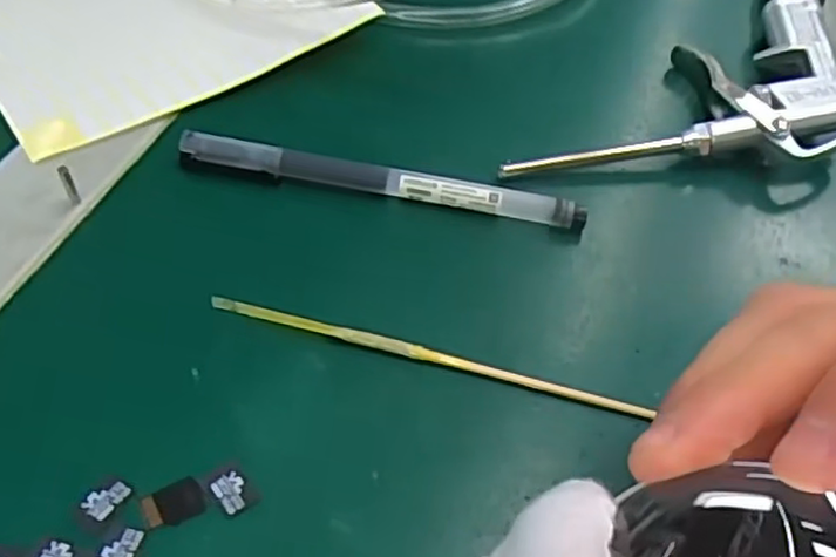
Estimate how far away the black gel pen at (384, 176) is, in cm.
28.1
